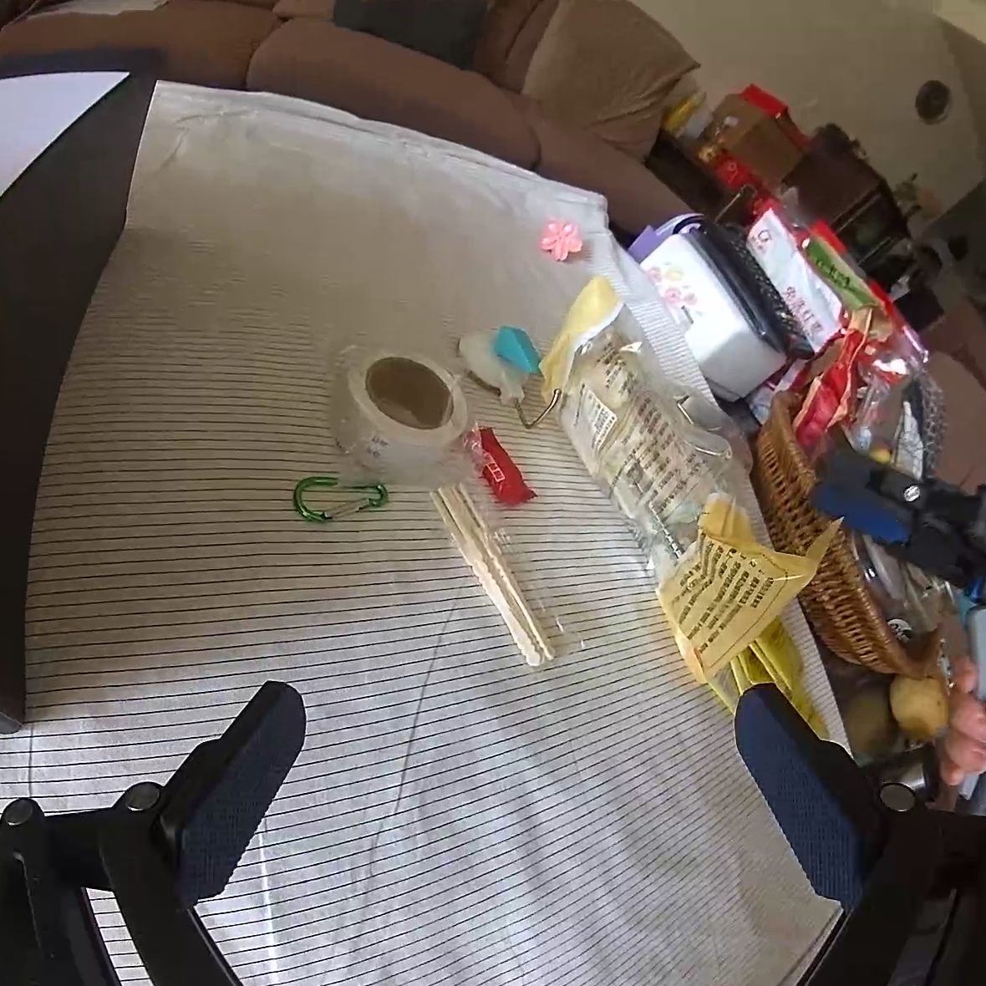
Question: How far back from the lens is the striped tablecloth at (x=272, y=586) (inches)?
Answer: 6.9in

Question: Could you tell me the width of the tape roll (inches)?
Answer: 2.4in

Question: What's nearer the camera in this picture, the red sachet or the green carabiner?
Answer: the green carabiner

Question: At what distance from the camera does the tape roll appear (inches)?
Answer: 8.6in

